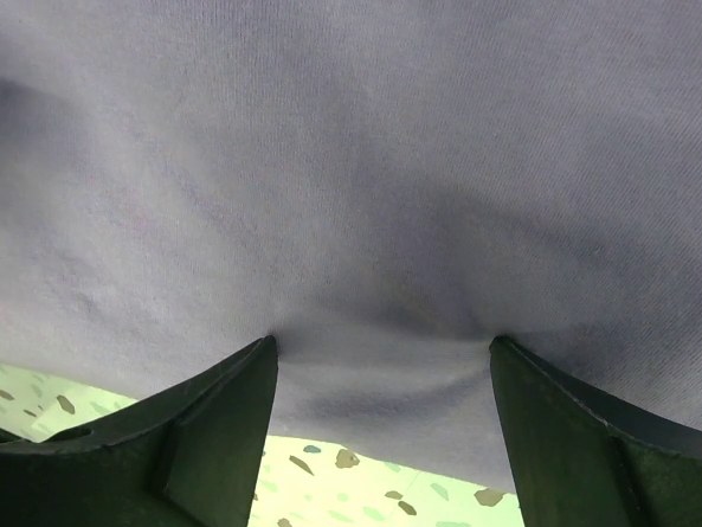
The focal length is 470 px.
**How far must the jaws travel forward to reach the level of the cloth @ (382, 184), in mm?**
The cloth @ (382, 184) lies ahead of the gripper tips, along the gripper axis, by 19 millimetres.

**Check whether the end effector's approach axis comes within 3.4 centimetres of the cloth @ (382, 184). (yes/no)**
no

